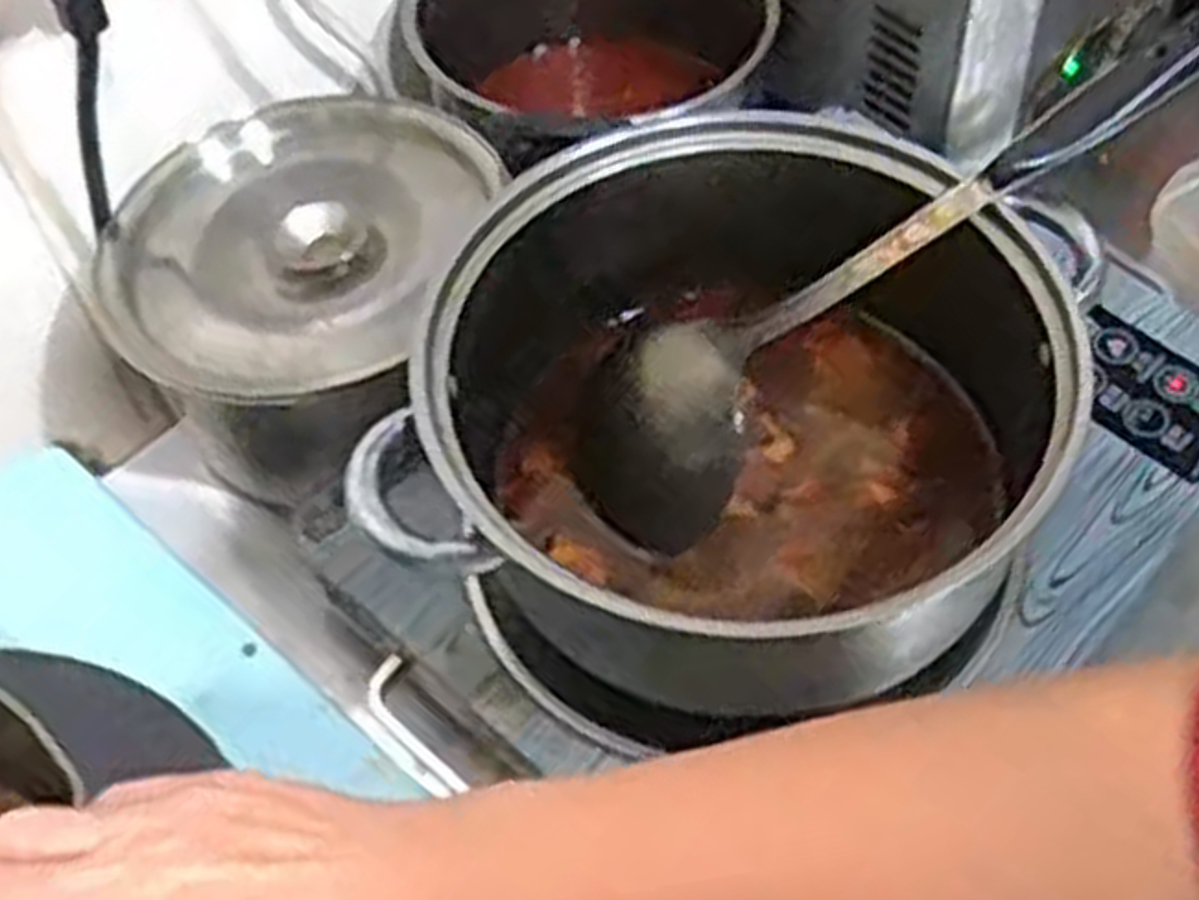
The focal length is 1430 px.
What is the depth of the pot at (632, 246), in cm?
55.1
